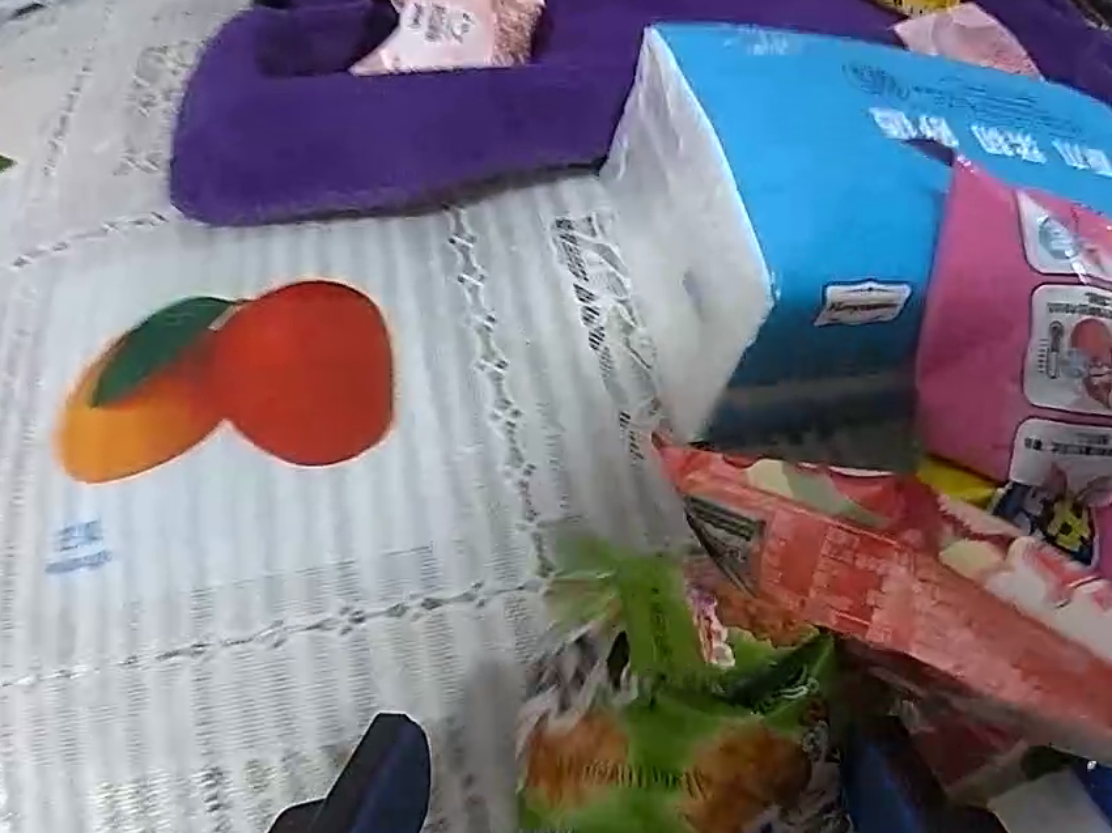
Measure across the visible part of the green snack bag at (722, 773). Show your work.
Physical size ≈ 4.5 cm
Endpoints: (519, 763), (838, 780)
Size in the image = √((838 − 519)² + (780 − 763)²) = 319 px
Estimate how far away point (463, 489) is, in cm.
16.2
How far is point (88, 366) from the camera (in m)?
0.16
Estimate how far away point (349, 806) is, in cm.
9.1
